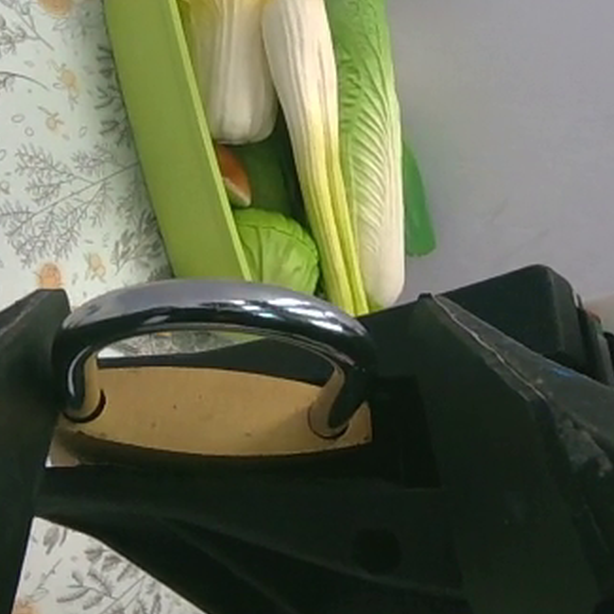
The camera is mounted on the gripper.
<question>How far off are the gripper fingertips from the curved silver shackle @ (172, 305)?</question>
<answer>It's 4.2 centimetres.</answer>
